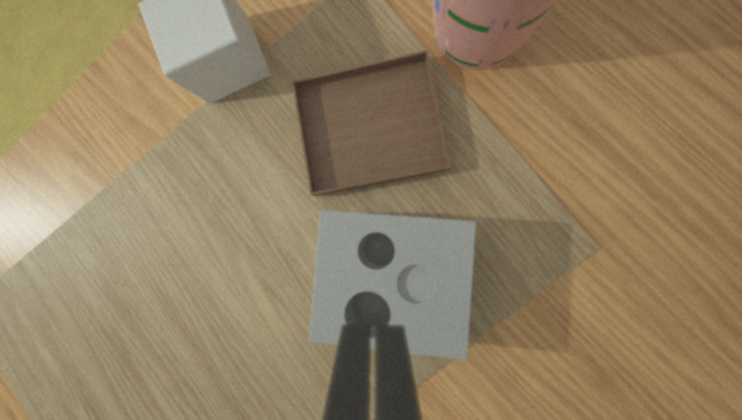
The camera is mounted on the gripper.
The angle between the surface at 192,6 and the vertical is 90°.
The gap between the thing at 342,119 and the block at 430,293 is 1.5 centimeters.
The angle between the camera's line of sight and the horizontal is 83°.
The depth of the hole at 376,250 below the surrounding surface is 2.7 centimeters.
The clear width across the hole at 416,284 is 2.4 centimeters.
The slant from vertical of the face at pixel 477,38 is 4°.
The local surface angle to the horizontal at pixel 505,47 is 85°.
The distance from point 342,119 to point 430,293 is 14.3 centimeters.
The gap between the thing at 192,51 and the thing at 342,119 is 2.3 centimeters.
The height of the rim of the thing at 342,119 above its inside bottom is 1.0 centimeters.
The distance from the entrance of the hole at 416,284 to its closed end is 0.3 centimeters.
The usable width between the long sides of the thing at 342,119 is 8.4 centimeters.
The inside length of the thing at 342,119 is 9.9 centimeters.
